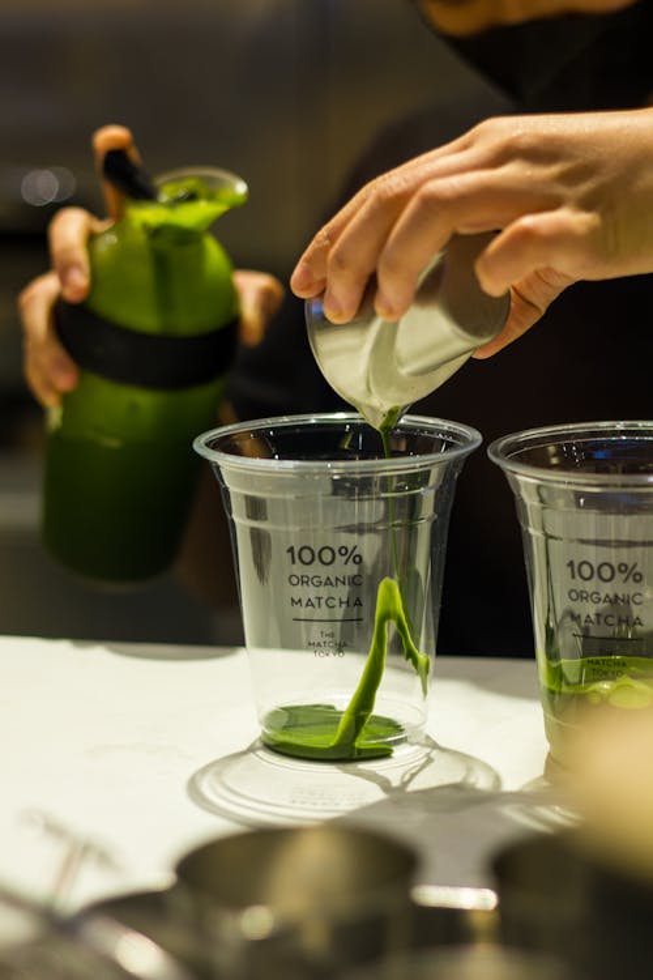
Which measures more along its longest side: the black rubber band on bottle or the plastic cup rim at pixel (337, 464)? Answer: The plastic cup rim.
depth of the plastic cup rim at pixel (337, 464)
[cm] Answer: 67.8 cm.
